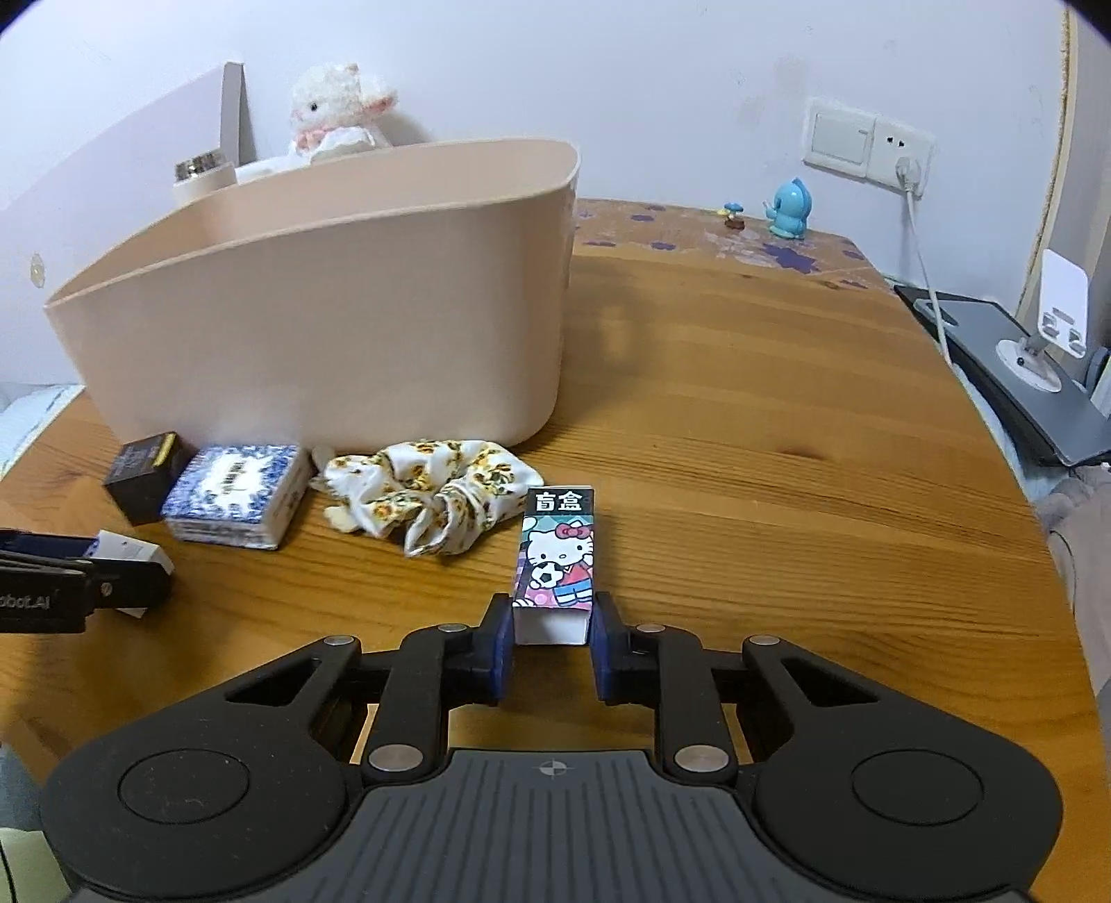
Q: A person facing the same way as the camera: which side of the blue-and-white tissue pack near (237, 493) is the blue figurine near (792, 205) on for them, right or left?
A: Right
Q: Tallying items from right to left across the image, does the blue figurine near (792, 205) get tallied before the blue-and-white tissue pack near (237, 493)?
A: Yes
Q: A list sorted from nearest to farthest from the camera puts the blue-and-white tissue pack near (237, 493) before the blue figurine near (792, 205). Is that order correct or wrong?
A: Correct
